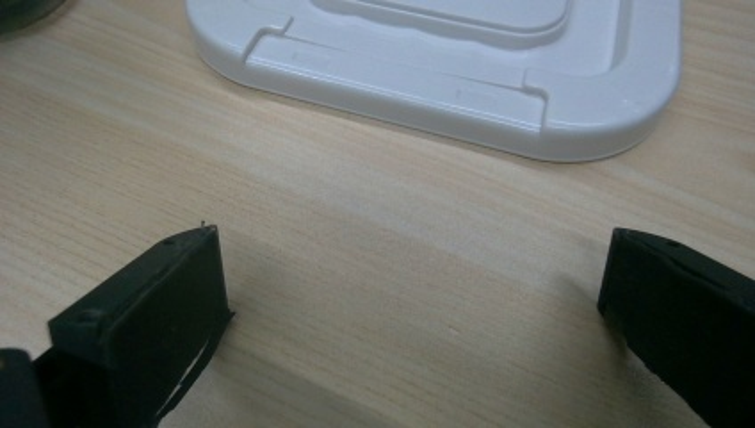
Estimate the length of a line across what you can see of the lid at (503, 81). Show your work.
Real size ≈ 13.8 cm
Opposite edges: (234, 81), (677, 81)
Size in pixels = 677 - 234 = 443 px
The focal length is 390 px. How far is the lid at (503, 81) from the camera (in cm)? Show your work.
Depth = focal length × real size / size in pixels = 390 × 13.8 / 443 = 12.1 cm
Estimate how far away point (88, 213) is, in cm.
11.0
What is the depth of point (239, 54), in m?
0.12
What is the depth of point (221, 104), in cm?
12.8
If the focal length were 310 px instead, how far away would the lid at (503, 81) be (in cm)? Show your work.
Depth = focal length × real size / size in pixels = 310 × 13.8 / 443 = 9.7 cm
